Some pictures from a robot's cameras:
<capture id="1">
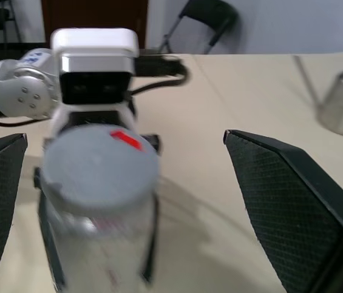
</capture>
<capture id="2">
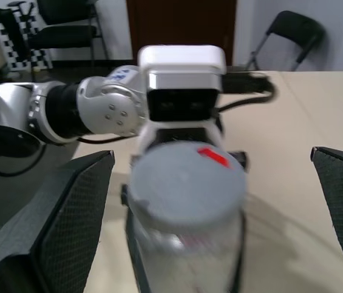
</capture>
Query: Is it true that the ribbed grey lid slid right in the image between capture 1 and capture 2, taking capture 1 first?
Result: Yes
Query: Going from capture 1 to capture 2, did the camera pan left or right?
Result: Left
